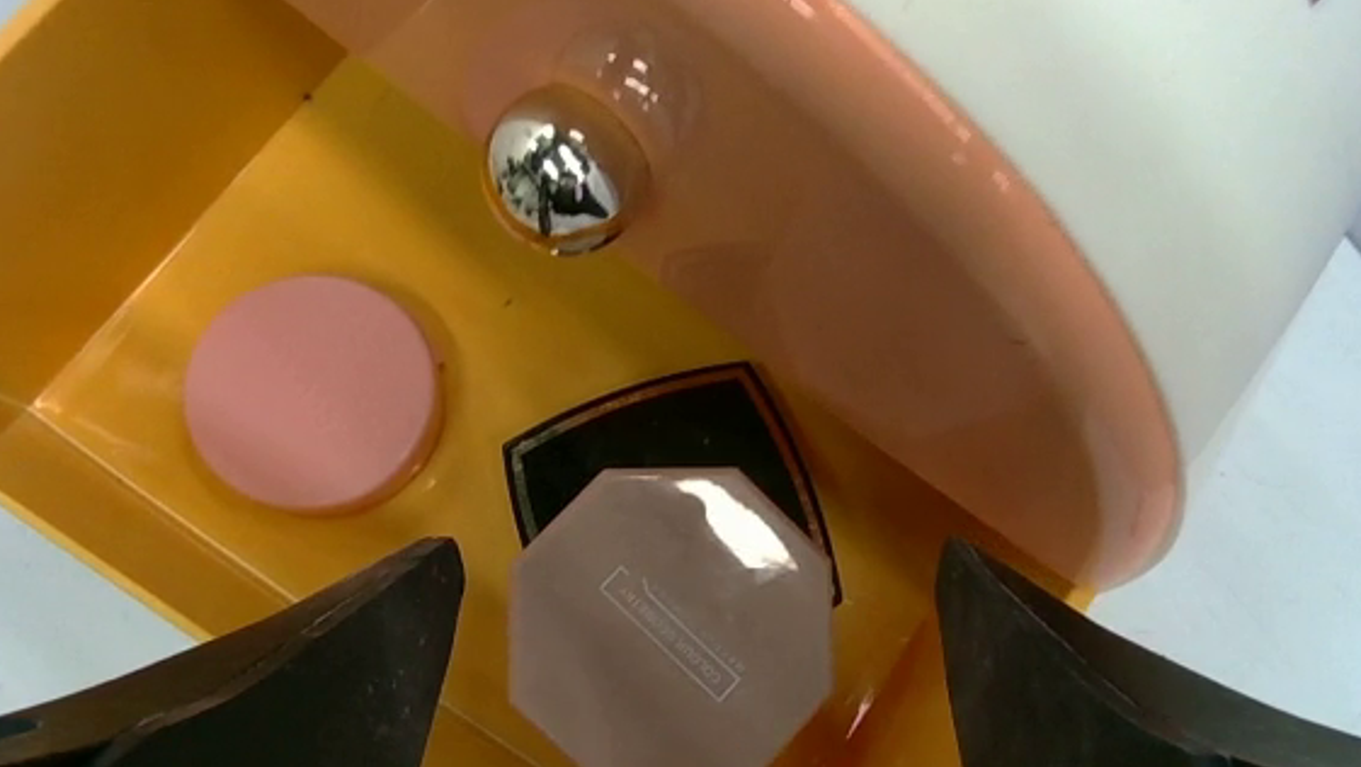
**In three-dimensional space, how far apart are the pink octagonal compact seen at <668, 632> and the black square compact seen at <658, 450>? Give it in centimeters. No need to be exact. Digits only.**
5

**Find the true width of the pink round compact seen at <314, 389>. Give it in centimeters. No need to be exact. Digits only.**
6

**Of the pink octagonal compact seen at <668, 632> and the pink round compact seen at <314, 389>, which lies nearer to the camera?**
pink octagonal compact

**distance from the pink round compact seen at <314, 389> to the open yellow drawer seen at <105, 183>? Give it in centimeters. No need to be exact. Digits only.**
6

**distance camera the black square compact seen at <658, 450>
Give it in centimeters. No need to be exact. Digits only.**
22

